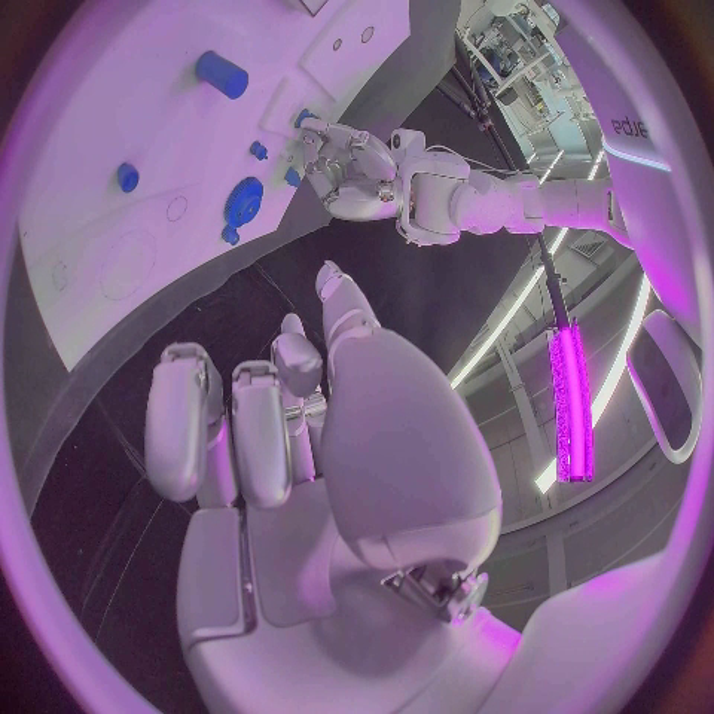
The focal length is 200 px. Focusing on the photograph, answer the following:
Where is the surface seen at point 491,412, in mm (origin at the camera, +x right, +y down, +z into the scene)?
(2060, 651, 2451)

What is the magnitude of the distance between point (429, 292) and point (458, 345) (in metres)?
0.42

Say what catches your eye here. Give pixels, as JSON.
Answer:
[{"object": "cylinder", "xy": [220, 73]}]

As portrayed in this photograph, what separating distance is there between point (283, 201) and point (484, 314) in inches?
54.10

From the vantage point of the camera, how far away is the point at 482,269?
3.520ft

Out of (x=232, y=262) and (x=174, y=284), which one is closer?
(x=174, y=284)

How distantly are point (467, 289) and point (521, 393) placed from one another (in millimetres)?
1718

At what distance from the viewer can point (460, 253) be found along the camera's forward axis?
40.47 inches

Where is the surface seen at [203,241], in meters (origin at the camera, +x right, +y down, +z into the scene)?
(-0.189, -0.119, 0.201)

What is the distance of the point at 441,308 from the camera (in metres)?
1.18

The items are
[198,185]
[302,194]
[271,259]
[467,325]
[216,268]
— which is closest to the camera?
[198,185]

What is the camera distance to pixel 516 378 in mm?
2040

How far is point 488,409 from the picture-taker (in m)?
2.50

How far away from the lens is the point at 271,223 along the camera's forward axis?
0.35 meters

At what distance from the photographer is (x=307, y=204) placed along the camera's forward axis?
442mm

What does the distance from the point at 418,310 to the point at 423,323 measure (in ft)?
0.28

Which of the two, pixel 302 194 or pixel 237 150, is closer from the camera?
pixel 237 150

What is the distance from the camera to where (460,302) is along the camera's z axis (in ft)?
3.82
